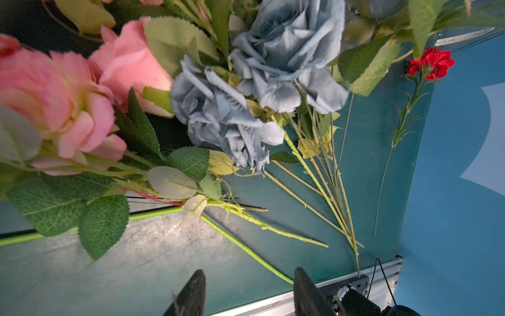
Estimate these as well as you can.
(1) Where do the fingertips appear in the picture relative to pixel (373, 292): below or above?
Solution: above
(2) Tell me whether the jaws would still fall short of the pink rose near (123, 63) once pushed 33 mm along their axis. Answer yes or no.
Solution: yes
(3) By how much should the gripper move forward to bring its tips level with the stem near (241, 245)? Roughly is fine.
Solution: approx. 95 mm
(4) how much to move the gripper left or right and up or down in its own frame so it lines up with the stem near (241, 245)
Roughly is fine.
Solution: left: 10 mm, then down: 88 mm
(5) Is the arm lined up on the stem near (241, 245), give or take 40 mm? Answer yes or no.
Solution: no
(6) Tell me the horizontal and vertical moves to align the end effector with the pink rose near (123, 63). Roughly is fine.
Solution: left: 73 mm, then up: 94 mm
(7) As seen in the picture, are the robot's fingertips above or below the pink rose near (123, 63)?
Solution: below
